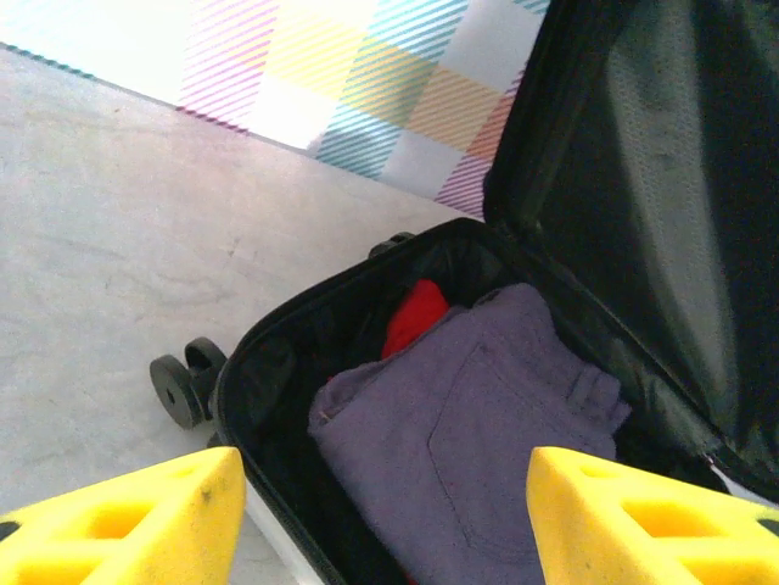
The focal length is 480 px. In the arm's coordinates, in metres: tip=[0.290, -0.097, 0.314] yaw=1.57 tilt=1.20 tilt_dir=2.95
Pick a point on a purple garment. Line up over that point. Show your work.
Purple garment: pixel (488, 427)
Going straight down, the gripper lands: below the picture
Gap right in the picture ≈ 0.181 m
Gap up in the picture ≈ 0.126 m
Picture right, in the arm's axes = (cos(yaw), sin(yaw)) = (cos(1.57), sin(1.57)) = (0.001, 1.000)
Picture up, in the arm's axes = (-sin(yaw), cos(yaw)) = (-1.000, 0.001)
Move = gap right × picture right + gap up × picture up = 0.181 × (0.001, 1.000) + 0.126 × (-1.000, 0.001) = (-0.126, 0.181) m
New position = tip + move = (0.290, -0.097) + (-0.126, 0.181) = (0.164, 0.084) m
Distance to move = √((-0.126)² + 0.181²) = 0.221 m
Lined up already (within 0.02 m)? 0.221 ≥ 0.02, so no
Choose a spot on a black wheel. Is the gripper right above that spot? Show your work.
Black wheel: pixel (183, 384)
Going straight down, the gripper lands: below the picture
Gap right in the picture ≈ -0.042 m
Gap up in the picture ≈ 0.128 m
Picture right, in the arm's axes = (cos(yaw), sin(yaw)) = (cos(1.57), sin(1.57)) = (0.001, 1.000)
Picture up, in the arm's axes = (-sin(yaw), cos(yaw)) = (-1.000, 0.001)
Move = gap right × picture right + gap up × picture up = -0.042 × (0.001, 1.000) + 0.128 × (-1.000, 0.001) = (-0.128, -0.042) m
New position = tip + move = (0.290, -0.097) + (-0.128, -0.042) = (0.162, -0.139) m
Distance to move = √((-0.128)² + (-0.042)²) = 0.135 m
Lined up (within 0.02 m)? 0.135 ≥ 0.02, so no
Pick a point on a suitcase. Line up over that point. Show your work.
Suitcase: pixel (263, 372)
Going straight down, the gripper lands: below the picture
Gap right in the picture ≈ 0.004 m
Gap up in the picture ≈ 0.132 m
Picture right, in the arm's axes = (cos(yaw), sin(yaw)) = (cos(1.57), sin(1.57)) = (0.001, 1.000)
Picture up, in the arm's axes = (-sin(yaw), cos(yaw)) = (-1.000, 0.001)
Move = gap right × picture right + gap up × picture up = 0.004 × (0.001, 1.000) + 0.132 × (-1.000, 0.001) = (-0.132, 0.004) m
New position = tip + move = (0.290, -0.097) + (-0.132, 0.004) = (0.158, -0.093) m
Distance to move = √((-0.132)² + 0.004²) = 0.132 m
Lined up already (within 0.02 m)? 0.132 ≥ 0.02, so no
